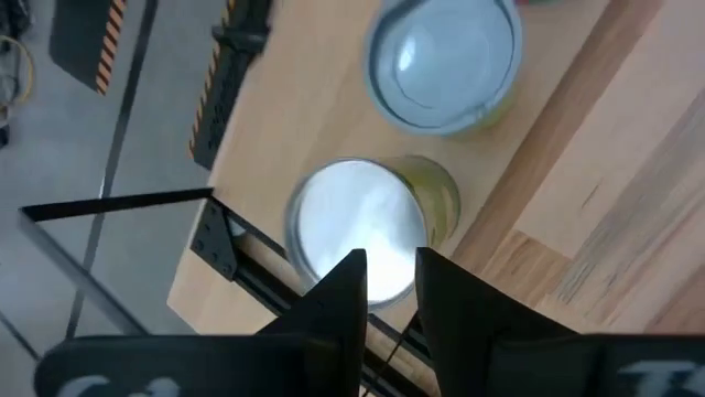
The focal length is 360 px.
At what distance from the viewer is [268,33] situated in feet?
0.940

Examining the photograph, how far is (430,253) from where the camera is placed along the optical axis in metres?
0.101

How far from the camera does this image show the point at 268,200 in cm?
28.0

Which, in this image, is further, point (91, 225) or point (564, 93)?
point (91, 225)

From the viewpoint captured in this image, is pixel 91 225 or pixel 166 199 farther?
pixel 91 225

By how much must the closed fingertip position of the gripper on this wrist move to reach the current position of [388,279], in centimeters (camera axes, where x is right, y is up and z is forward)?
(0.2, -1.0, 2.7)

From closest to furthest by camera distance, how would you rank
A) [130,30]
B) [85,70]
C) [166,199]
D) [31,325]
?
1. [166,199]
2. [130,30]
3. [85,70]
4. [31,325]

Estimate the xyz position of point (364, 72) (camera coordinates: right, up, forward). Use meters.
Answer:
(0.003, 0.055, 0.149)

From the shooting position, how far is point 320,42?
0.250 m

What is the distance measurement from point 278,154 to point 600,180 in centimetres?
22.3

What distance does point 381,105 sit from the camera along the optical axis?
0.489ft

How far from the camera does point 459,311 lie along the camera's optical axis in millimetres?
70

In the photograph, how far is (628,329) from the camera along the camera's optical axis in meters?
0.229

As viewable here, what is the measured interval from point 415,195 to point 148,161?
5.830 ft

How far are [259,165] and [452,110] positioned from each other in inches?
7.06

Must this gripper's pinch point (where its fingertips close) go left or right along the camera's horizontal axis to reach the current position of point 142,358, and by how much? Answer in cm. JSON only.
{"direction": "left", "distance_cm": 3.2}

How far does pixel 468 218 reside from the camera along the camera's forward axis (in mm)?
219

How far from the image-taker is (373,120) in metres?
0.237

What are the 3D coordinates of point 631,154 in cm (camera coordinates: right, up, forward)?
(17.2, 3.0, 22.0)

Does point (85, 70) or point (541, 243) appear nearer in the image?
point (541, 243)

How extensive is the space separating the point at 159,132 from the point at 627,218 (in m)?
1.720

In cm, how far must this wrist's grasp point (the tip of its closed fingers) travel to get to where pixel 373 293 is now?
3.4

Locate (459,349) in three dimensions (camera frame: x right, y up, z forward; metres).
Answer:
(0.021, -0.029, 0.071)

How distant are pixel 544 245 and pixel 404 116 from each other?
157 millimetres

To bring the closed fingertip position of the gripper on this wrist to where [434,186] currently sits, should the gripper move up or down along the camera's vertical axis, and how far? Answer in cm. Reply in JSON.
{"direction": "up", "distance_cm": 2.7}

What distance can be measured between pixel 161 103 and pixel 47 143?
96.9 cm

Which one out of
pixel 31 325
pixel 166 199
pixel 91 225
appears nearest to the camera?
pixel 166 199
